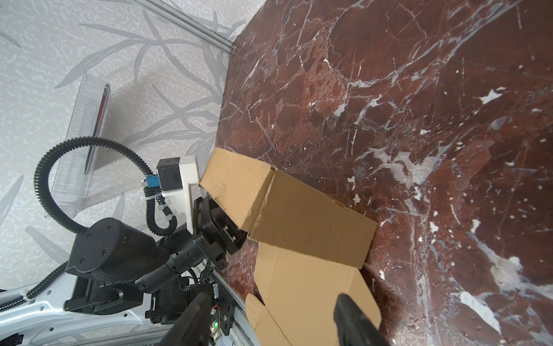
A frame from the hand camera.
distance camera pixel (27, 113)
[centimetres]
It's roughly 55.4 cm from the lens.

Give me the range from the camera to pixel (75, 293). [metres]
Roughly 0.275 m.

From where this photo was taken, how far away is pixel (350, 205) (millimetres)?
Approximately 270 mm.

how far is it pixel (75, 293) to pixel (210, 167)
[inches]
roughly 10.0 in

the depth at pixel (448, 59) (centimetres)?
I'd say 21.4 cm.

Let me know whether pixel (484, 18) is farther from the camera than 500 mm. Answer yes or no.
no

